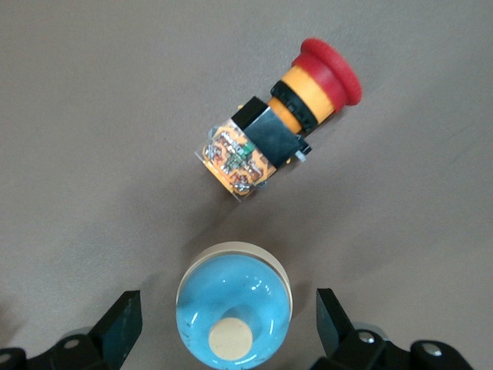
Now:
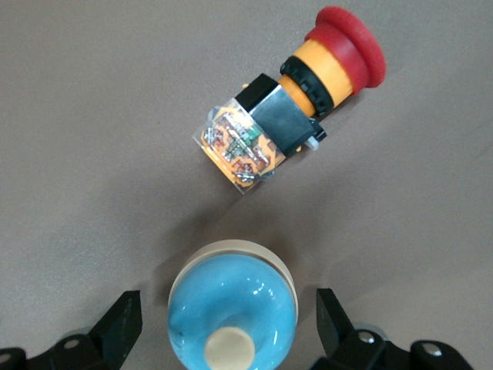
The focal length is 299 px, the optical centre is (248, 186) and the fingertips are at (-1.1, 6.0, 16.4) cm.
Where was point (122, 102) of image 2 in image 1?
[132, 122]
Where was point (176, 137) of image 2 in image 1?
[181, 151]
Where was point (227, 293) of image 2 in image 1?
[228, 289]
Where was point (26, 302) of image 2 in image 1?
[50, 301]
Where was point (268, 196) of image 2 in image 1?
[263, 203]
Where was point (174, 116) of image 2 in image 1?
[178, 133]
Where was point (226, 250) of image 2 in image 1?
[226, 251]
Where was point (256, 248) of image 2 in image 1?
[254, 249]
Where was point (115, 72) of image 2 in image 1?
[126, 95]
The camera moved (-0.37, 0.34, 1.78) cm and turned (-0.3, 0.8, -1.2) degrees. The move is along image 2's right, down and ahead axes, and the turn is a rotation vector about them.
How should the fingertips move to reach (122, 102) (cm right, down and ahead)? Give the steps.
Same point in image 1: (132, 122)
Lens distortion: small
Without the rotation = (132, 122) rotated by (0.3, -0.8, 1.2) degrees = (128, 118)
Disparity in y = 118 − 102 = 16 px
Pixels from centre = 118 − 186 = -68 px
Depth = (focal length × move down − pixels from centre × move ahead) / disparity = (299 × 0.34 − (-68) × 1.78) / 16 = (101.66 − (-121.04)) / 16 = 222.7 / 16 = 13.9 cm
Right of the camera = (x − centre x) × depth / focal length = (122 − 248) × 13.9 / 299 = -5.9 cm
Down from the camera = (y − centre y) × depth / focal length = (102 − 186) × 13.9 / 299 = -3.9 cm
From the fingertips = (right, down, depth) − fingertips = (-5.9, -3.9, 13.9) − (-1.1, 6.0, 16.4) = (-4.8, -9.9, -2.5) cm
Between the fingers? no
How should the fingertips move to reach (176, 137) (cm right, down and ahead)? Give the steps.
Same point in image 1: (181, 151)
Lens distortion: small
Without the rotation = (181, 151) rotated by (0.3, -0.8, 1.2) degrees = (177, 148)
Disparity in y = 148 − 137 = 11 px
Pixels from centre = 148 − 186 = -38 px
Depth = (focal length × move down − pixels from centre × move ahead) / disparity = (299 × 0.34 − (-38) × 1.78) / 11 = (101.66 − (-67.64)) / 11 = 169.3 / 11 = 15.4 cm
Right of the camera = (x − centre x) × depth / focal length = (176 − 248) × 15.4 / 299 = -3.7 cm
Down from the camera = (y − centre y) × depth / focal length = (137 − 186) × 15.4 / 299 = -2.5 cm
From the fingertips = (right, down, depth) − fingertips = (-3.7, -2.5, 15.4) − (-1.1, 6.0, 16.4) = (-2.6, -8.5, -1.0) cm
Between the fingers? no
